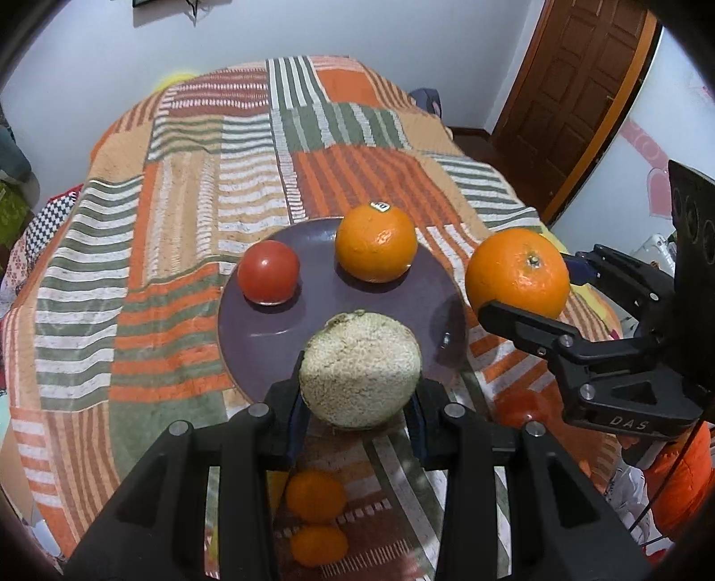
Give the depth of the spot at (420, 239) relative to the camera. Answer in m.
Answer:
0.265 metres
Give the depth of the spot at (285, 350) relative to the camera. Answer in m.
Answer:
0.192 metres
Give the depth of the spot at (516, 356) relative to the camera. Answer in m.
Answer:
0.213 metres
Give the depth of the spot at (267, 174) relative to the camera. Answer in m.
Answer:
0.294 metres
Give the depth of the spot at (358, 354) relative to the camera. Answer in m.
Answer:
0.073 metres
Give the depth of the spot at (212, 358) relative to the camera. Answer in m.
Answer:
0.177 metres
